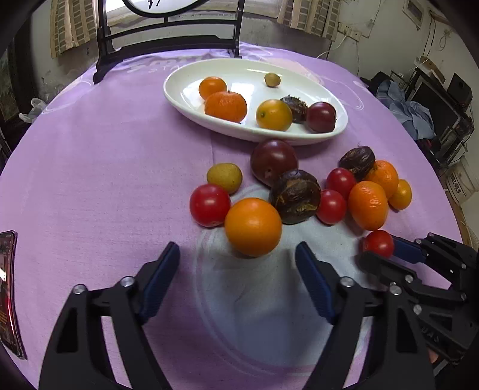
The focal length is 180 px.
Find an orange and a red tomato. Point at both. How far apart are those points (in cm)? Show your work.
Orange: pixel (253, 226), depth ≈ 10.5 cm
Red tomato: pixel (210, 203), depth ≈ 12.0 cm
Offset across the image ≈ 3.0 cm
Depth offset = 12.0 − 10.5 = 1.5 cm
Distance = √(offset across the image² + depth offset²) = √(3.0² + 1.5²) = 3.4 cm
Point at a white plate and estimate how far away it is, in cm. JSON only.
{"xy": [243, 76], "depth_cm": 27.8}
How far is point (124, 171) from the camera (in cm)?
15.2
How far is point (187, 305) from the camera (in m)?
0.103
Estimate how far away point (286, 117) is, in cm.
16.6
